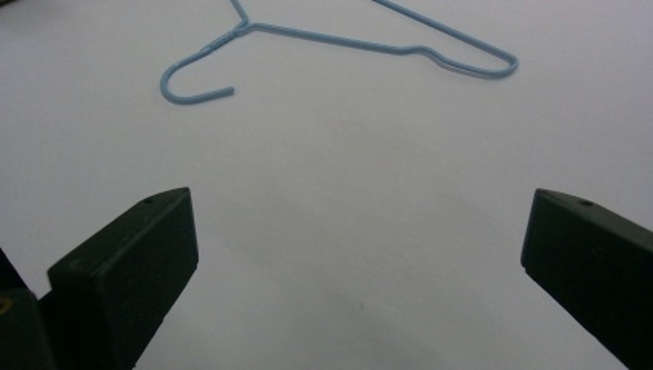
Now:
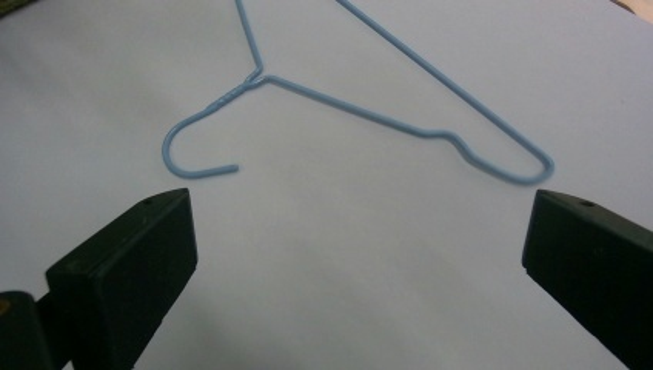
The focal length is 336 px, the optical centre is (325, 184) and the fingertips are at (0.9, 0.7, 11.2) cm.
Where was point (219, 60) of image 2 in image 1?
[208, 18]
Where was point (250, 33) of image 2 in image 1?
out of view
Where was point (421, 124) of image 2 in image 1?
[396, 43]
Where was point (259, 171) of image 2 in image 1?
[254, 92]
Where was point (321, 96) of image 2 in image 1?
[304, 33]
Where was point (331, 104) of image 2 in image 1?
[314, 39]
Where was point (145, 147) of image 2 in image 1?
[144, 86]
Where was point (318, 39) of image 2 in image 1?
out of view
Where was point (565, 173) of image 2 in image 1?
[530, 65]
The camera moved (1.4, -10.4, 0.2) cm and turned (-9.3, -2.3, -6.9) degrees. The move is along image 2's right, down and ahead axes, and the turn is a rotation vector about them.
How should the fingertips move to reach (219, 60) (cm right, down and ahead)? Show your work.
Match in image 1: (208, 18)
Lens distortion: small
Corrected for the turn = (208, 18) rotated by (9.3, 2.3, 6.9) degrees = (238, -68)
Parallax in y = -68 - 60 = -128 px
Pixels from centre = -68 - 184 = -252 px
Depth = (focal length × move down - pixels from centre × move ahead) / parallax = (336 × (-10.4) - (-252) × 0.2) / (-128) = (-3494.4 - (-50.4)) / (-128) = -3444 / (-128) = 26.9 cm
Right of the camera = (x - centre x) × depth / focal length = (219 - 325) × 26.9 / 336 = -8.5 cm
Down from the camera = (y - centre y) × depth / focal length = (60 - 184) × 26.9 / 336 = -9.9 cm
Offset = (right, down, depth) - fingertips = (-8.5, -9.9, 26.9) - (0.9, 0.7, 11.2) = (-9.4, -10.6, 15.7) cm
Between the fingers? no
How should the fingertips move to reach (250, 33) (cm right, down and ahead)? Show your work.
Match in image 1: out of view, so can't triangulate
Estimated depth ≈ 27.7 cm
Right of the camera ≈ -6.3 cm
Down from the camera ≈ -12.6 cm
Offset = (right, down, depth) - fingertips = (-6.3, -12.6, 27.7) - (0.9, 0.7, 11.2) = (-7.2, -13.3, 16.5) cm
Between the fingers? no
